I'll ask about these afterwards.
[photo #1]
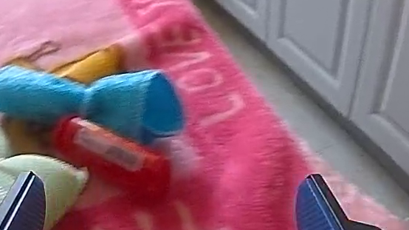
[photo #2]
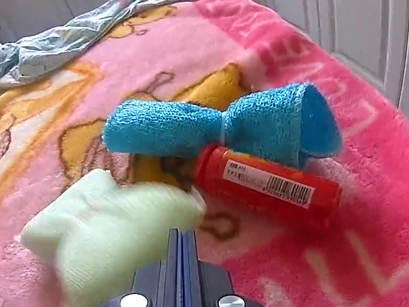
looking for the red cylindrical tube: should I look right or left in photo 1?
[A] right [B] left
[B] left
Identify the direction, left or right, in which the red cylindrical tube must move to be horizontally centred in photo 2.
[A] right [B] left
[B] left
